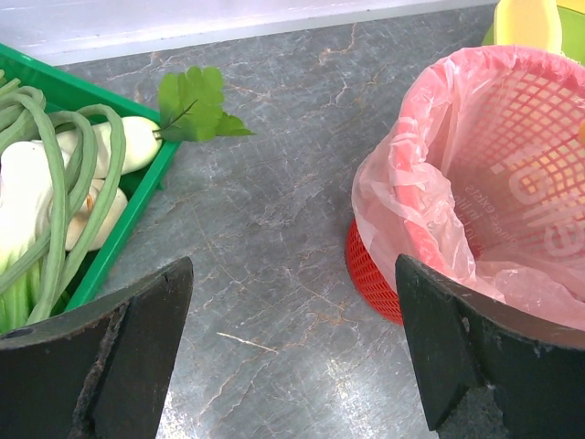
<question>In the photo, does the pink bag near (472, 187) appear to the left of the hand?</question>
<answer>No.</answer>
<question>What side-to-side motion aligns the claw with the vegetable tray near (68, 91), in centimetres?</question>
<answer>Maybe 24.1 cm left.</answer>
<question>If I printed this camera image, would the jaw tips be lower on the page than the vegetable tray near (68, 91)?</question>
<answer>Yes.</answer>
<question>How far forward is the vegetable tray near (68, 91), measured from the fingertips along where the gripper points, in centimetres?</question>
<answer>26.8 cm ahead.</answer>
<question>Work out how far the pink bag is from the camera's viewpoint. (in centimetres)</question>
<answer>Maybe 40.3 cm.</answer>
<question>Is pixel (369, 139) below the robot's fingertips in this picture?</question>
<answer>No.</answer>
